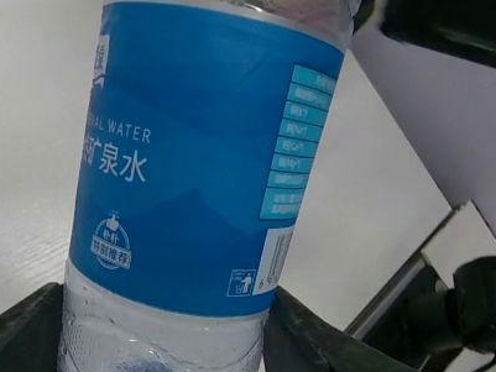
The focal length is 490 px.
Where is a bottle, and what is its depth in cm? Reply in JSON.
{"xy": [193, 178], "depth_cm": 10.2}
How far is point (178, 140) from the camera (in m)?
0.100
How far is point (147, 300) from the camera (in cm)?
11.0
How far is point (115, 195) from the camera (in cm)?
10.7
